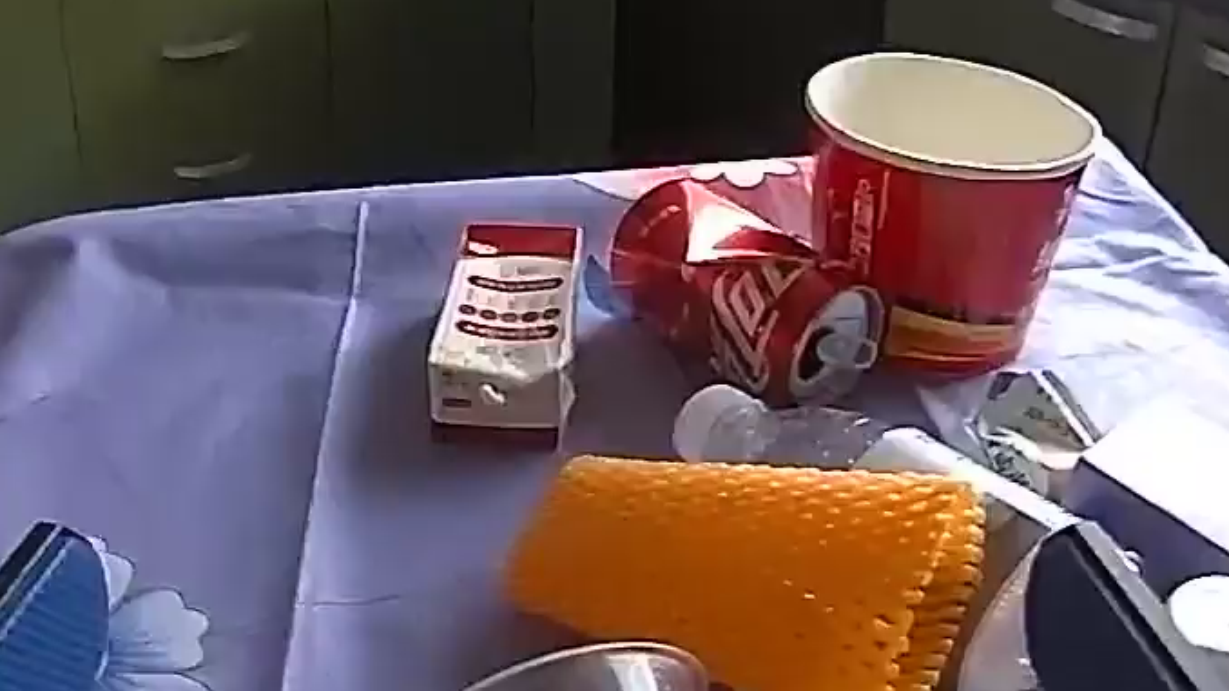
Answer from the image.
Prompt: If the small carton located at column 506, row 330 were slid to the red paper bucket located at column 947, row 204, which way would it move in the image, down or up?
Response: up

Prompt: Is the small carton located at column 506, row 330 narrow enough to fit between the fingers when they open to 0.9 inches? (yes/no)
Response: no

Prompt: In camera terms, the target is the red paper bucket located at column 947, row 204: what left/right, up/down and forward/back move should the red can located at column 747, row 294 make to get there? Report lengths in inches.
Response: 3.1 inches right / 1.4 inches up / 0.3 inches back

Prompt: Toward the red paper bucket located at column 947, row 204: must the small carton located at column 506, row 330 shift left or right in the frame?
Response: right

